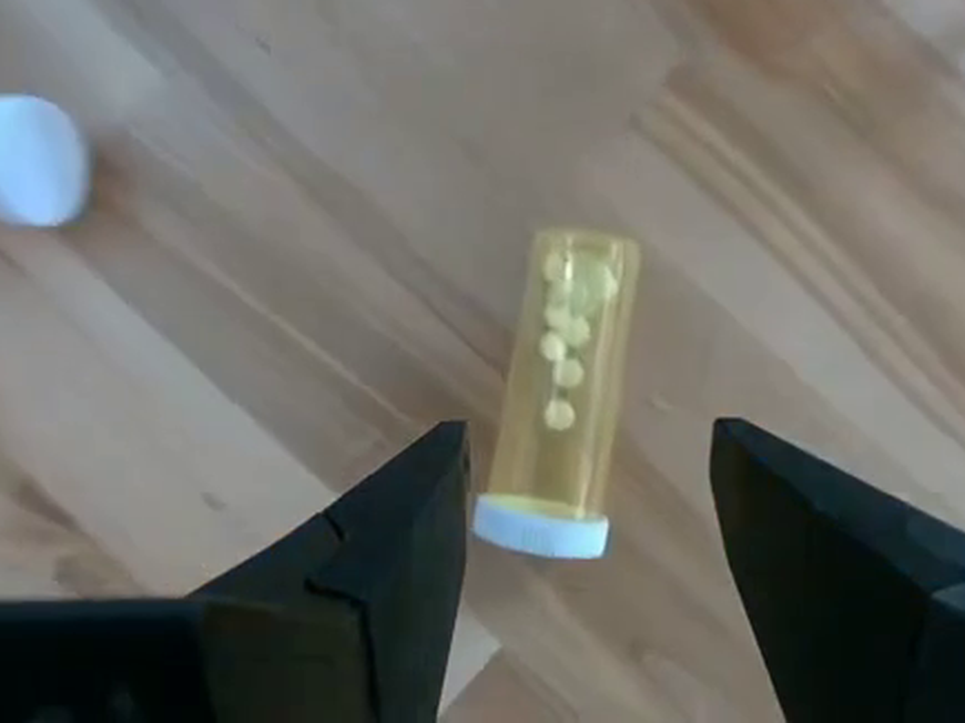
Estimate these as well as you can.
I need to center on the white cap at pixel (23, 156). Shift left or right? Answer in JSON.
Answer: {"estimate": "left"}
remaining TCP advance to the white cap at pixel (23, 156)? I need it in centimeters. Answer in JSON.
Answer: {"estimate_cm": 5.2}
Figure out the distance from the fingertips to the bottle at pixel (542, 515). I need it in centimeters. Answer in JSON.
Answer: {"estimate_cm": 4.6}
